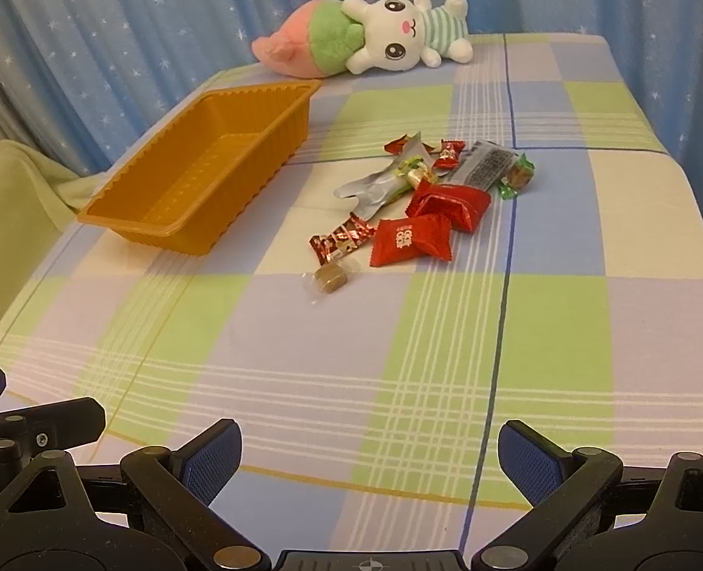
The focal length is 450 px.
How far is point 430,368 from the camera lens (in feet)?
0.946

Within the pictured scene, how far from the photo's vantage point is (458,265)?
0.343m

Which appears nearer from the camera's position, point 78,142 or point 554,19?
point 554,19

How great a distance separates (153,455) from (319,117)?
561mm

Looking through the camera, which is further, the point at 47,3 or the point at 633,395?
the point at 47,3

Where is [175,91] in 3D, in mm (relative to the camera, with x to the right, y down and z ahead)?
(-460, -510, 1053)

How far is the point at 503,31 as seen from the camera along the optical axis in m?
0.748

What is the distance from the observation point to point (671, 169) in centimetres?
34.9

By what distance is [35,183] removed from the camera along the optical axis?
3.950 ft

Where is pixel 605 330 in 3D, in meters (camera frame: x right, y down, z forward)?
(0.167, 0.028, 0.267)

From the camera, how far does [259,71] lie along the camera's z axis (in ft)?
2.695

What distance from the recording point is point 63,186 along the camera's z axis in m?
1.272

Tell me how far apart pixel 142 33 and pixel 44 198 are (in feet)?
2.204

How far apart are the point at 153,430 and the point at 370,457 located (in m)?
0.173

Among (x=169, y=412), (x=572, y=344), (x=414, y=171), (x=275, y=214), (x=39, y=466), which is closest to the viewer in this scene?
(x=39, y=466)

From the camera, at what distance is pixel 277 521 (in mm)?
243

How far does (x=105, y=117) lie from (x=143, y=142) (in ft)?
2.067

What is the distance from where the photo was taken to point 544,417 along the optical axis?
0.241 meters

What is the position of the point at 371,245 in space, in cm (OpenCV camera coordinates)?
(1.6, -3.4, 38.6)

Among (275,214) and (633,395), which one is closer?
(633,395)

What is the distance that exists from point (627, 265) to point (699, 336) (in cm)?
7.9

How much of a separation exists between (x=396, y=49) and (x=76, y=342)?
56.1 cm

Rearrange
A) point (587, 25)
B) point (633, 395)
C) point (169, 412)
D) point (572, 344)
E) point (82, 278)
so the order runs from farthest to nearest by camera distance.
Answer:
point (587, 25), point (82, 278), point (169, 412), point (572, 344), point (633, 395)
